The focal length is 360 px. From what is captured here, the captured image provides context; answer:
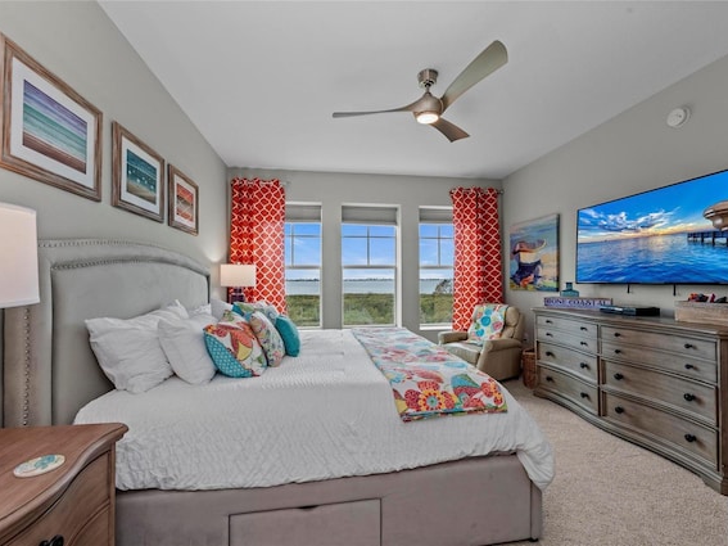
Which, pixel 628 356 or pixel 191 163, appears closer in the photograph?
pixel 628 356

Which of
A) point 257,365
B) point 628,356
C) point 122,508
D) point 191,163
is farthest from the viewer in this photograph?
point 191,163

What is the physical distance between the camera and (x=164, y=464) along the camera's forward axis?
1.44 meters

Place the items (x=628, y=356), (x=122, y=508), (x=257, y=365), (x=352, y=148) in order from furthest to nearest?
(x=352, y=148) > (x=628, y=356) > (x=257, y=365) > (x=122, y=508)

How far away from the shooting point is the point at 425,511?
1.60 metres

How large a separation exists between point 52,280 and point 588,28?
3.01m

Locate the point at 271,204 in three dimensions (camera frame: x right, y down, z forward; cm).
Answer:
(-118, -87, 462)

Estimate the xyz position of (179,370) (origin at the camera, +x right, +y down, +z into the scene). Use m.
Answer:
(-0.88, 0.46, 1.73)

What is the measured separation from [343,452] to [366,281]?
371cm

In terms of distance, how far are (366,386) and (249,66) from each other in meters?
2.22

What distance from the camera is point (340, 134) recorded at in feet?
11.7

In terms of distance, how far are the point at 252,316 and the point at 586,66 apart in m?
2.78

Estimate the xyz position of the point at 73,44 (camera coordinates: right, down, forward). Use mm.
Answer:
(-1386, -1092, 1733)

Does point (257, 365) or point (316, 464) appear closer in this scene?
point (316, 464)

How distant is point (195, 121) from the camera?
10.8ft

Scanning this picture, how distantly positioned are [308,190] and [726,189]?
3.97 m

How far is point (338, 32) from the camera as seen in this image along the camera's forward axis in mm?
2139

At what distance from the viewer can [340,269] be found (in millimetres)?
4930

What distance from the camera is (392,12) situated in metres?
1.97

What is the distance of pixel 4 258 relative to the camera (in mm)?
904

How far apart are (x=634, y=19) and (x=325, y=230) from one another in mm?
3600

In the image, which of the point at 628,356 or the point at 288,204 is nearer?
the point at 628,356

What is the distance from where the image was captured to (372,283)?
5.22 metres
